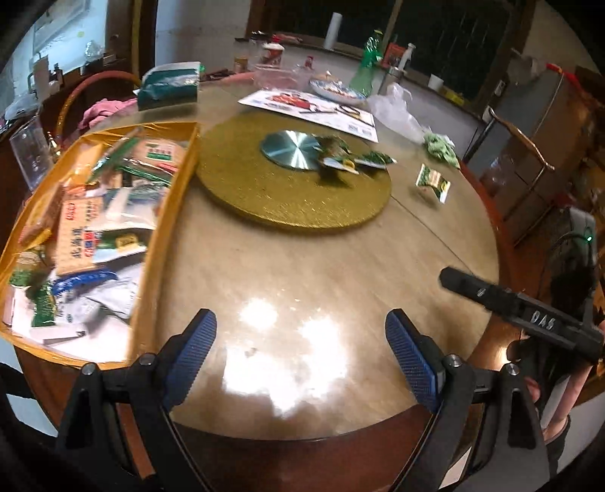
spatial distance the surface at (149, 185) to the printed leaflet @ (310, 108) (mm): 421
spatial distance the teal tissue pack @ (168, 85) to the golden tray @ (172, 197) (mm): 372
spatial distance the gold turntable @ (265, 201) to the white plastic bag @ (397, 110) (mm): 453
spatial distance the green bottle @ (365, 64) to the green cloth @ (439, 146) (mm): 440
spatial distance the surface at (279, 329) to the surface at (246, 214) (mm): 132
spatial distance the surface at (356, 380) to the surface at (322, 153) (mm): 292
